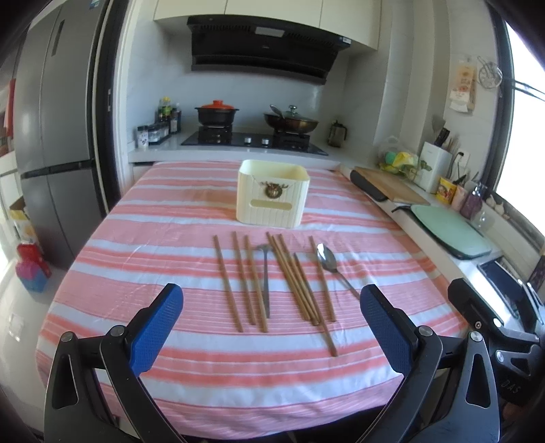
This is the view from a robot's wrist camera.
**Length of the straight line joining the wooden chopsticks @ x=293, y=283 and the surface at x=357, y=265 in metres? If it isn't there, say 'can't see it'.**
0.162 m

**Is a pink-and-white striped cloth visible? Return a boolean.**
true

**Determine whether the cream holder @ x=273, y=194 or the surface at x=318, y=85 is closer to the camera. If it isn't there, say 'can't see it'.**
the cream holder @ x=273, y=194

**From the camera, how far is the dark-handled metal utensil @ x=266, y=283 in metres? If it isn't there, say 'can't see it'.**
0.354 m

